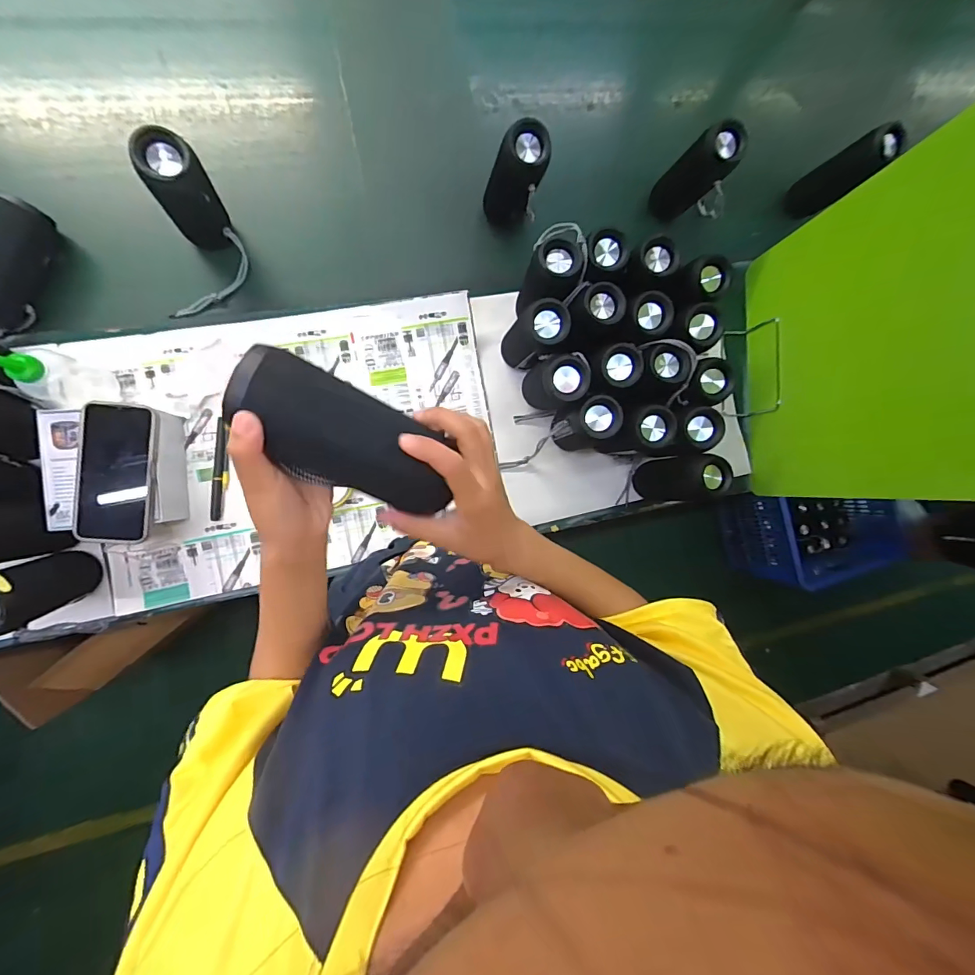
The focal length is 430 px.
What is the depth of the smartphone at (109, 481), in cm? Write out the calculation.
Edge pixels: (117, 405), (110, 542)
Actual span across the view: about 16.3 cm
Span in pixels = sqrt((117 - 110)^2 + (542 - 405)^2) = 137 px
Distance = focal length * actual span / span in pixels = 430 * 16.3 / 137 = 51.2 cm
